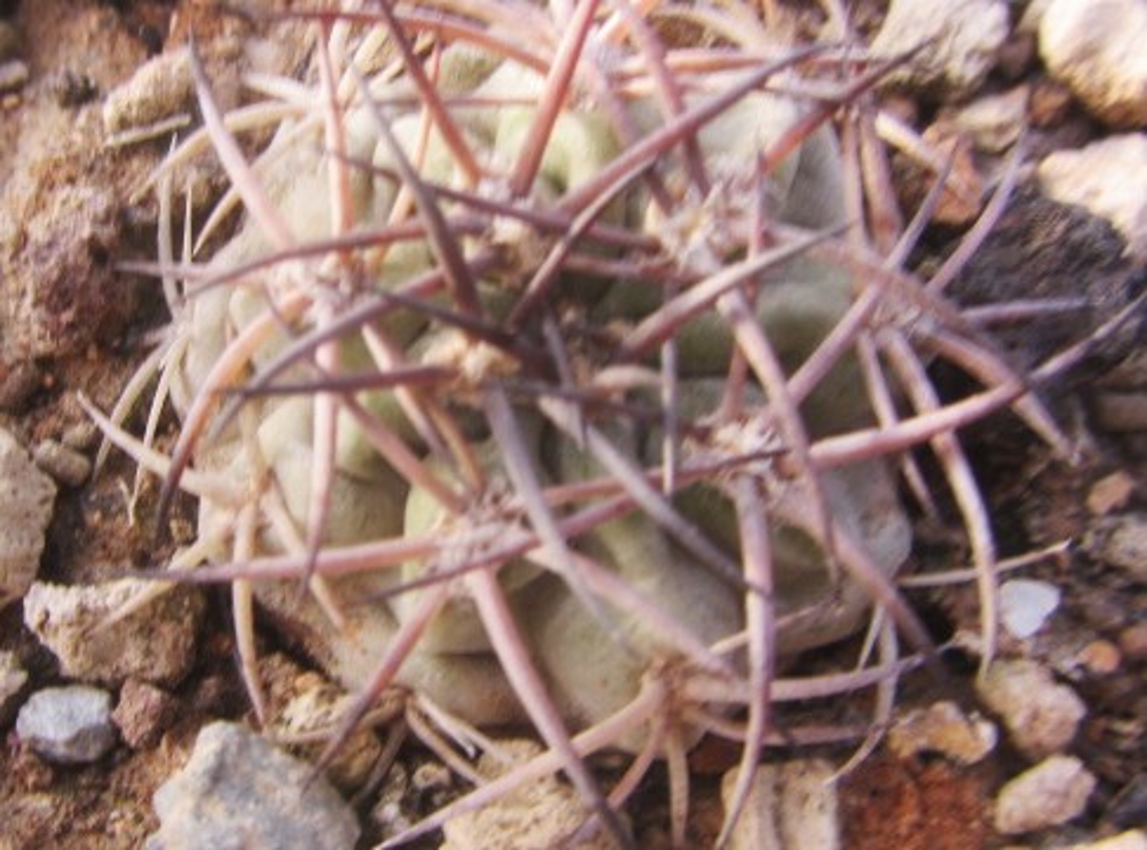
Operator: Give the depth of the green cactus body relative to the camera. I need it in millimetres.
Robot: 194 millimetres
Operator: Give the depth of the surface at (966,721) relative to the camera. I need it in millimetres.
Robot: 212 millimetres
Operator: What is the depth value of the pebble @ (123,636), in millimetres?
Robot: 225 millimetres
